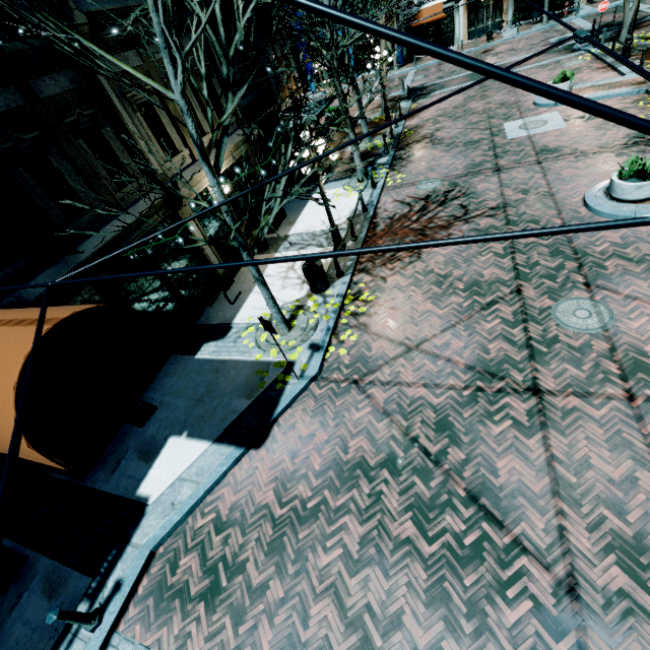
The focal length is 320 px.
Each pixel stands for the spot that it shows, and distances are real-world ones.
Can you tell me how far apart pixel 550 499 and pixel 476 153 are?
13452 millimetres

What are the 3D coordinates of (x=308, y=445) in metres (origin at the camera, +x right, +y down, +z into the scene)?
(-0.33, 2.39, 6.45)

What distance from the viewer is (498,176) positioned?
1172cm

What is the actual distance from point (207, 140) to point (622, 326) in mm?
12320

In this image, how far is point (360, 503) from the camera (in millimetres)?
5418

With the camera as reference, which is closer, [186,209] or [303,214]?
[186,209]

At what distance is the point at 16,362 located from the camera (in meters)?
3.27

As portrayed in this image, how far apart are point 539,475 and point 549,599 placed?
4.99 feet

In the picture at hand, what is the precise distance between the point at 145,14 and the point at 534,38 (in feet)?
98.5

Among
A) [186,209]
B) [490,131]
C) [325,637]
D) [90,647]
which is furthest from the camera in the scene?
[490,131]

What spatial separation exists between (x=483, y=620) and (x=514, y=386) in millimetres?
3575

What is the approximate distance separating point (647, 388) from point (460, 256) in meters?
5.07

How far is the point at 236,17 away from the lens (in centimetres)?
538

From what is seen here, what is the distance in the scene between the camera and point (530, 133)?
526 inches

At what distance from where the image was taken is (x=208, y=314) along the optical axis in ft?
35.0

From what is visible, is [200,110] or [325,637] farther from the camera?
[200,110]

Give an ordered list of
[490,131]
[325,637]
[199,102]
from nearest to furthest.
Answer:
[325,637]
[199,102]
[490,131]

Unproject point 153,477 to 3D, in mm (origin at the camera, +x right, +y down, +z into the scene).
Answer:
(-3589, 3206, 6816)

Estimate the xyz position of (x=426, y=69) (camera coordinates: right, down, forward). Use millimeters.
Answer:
(8930, -22571, 28719)

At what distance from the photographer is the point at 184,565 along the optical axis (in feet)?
18.2

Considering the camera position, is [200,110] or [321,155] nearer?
[321,155]

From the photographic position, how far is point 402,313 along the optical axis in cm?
826

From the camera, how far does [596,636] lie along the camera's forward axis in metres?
3.70
